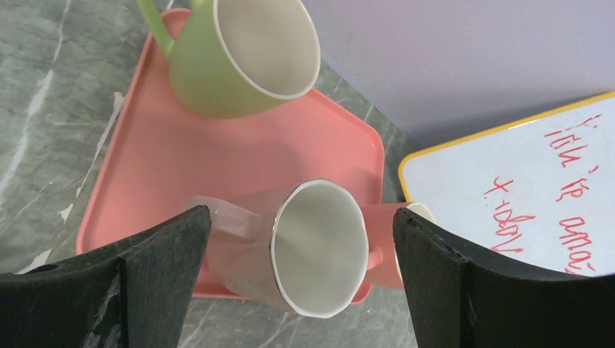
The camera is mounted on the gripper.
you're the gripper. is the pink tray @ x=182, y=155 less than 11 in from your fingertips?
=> Yes.
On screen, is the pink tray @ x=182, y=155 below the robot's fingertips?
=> No.
